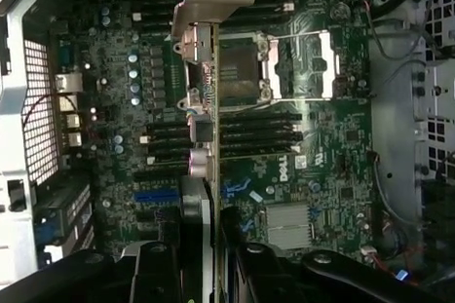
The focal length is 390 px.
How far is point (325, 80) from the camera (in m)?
0.34
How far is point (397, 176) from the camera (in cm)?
40.5
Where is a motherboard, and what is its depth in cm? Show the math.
Pixel: (290, 54)
Opposite edges: (65, 125), (370, 116)
Size in the image = √((370 − 65)² + (125 − 116)²) = 305 px
Real size ≈ 30.2 cm
Distance = focal length × real size ÷ size in the image = 390 × 30.2 ÷ 305 = 38.6 cm
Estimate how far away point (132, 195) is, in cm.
38.5
